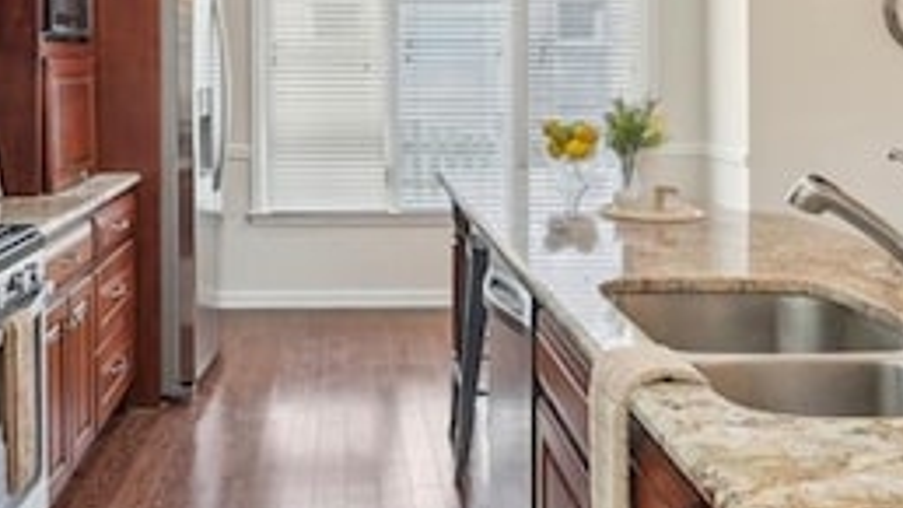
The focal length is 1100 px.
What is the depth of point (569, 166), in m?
3.595
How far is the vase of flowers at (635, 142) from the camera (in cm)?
357.0
